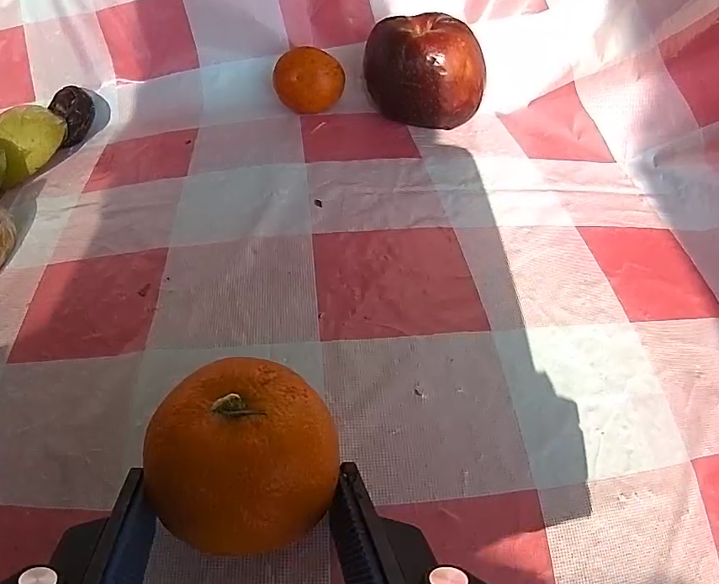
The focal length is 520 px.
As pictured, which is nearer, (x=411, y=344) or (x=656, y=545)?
(x=656, y=545)

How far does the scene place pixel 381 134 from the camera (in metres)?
0.26

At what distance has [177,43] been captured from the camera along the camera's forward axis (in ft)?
0.93

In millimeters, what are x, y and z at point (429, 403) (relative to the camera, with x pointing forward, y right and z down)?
(146, 21, 31)

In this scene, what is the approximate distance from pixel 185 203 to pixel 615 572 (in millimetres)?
213

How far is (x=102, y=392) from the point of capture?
0.478 feet

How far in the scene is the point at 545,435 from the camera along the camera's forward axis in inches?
5.49

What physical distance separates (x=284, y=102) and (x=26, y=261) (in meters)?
0.16

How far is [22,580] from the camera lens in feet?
0.19

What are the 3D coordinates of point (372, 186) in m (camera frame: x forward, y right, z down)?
(0.228, 0.007, -0.047)

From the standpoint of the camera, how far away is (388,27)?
24.9cm

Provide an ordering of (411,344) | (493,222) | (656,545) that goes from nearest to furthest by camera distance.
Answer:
(656,545) < (411,344) < (493,222)

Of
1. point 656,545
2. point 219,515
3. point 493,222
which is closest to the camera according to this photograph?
point 219,515

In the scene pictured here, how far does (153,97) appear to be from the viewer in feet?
0.96

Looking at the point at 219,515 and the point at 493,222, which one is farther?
the point at 493,222

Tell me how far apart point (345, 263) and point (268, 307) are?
3.4 cm

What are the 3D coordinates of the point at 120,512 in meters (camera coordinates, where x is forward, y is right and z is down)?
(0.085, -0.045, 0.042)

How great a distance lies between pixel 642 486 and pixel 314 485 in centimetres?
9.8

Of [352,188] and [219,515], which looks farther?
[352,188]

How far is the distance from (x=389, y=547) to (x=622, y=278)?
15.4 centimetres

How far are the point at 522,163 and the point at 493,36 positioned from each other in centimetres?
9.6

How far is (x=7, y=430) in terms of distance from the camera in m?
0.13

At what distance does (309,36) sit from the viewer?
0.29 metres
